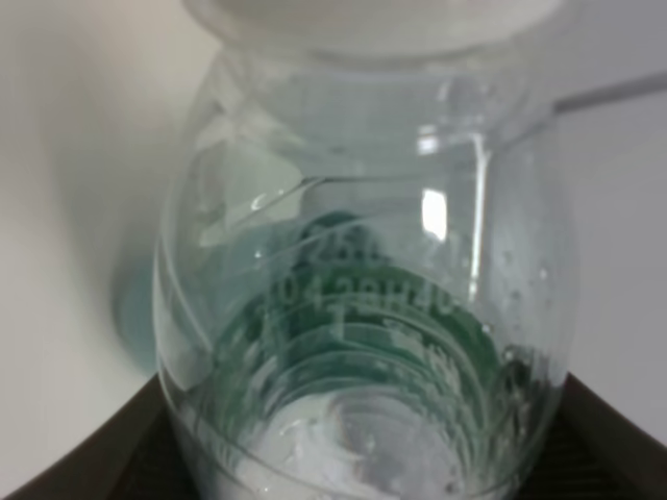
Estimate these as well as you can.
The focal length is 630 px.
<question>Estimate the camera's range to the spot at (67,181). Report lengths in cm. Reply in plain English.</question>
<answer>Seen from the camera, the spot at (67,181) lies at a depth of 25.0 centimetres.</answer>
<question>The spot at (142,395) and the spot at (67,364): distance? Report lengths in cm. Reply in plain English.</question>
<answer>Between the spot at (142,395) and the spot at (67,364), the distance is 15.6 centimetres.</answer>
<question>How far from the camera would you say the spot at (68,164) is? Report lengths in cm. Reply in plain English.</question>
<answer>From the lens, the spot at (68,164) is about 25.1 centimetres away.</answer>
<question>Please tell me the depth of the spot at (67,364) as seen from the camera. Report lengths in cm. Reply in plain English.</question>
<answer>The spot at (67,364) is at a depth of 24.4 centimetres.</answer>
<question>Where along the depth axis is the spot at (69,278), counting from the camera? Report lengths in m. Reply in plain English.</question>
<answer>The spot at (69,278) is at a depth of 0.247 metres.</answer>
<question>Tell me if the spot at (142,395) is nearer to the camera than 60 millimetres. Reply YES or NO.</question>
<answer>NO</answer>
